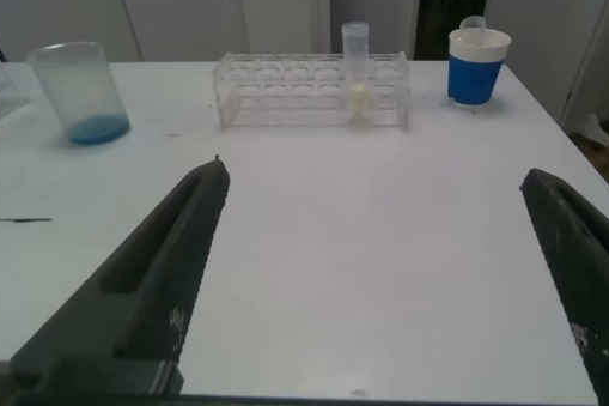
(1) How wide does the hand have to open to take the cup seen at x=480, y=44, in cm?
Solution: The cup seen at x=480, y=44 measures 6.8 cm across.
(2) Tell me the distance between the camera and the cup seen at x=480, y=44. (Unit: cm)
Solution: The range from the camera to the cup seen at x=480, y=44 is 50.3 cm.
